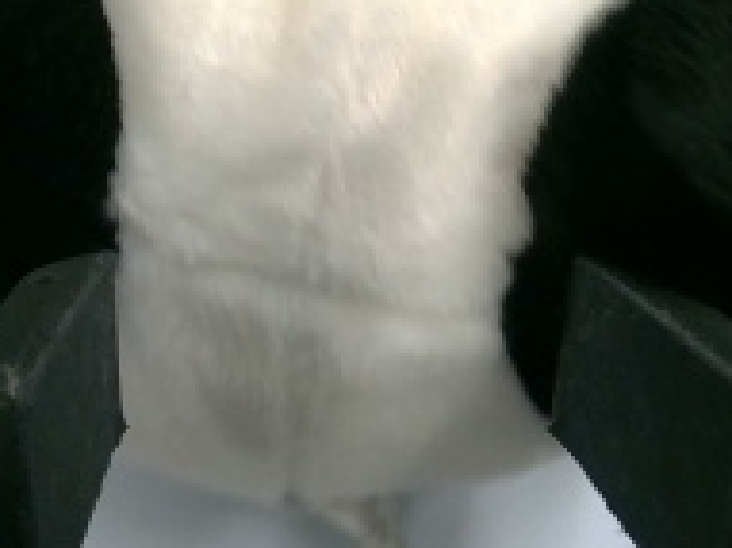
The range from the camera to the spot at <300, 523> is 17.9 cm.
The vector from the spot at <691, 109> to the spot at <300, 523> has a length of 12.7 cm.
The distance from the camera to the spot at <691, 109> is 8.3 cm.
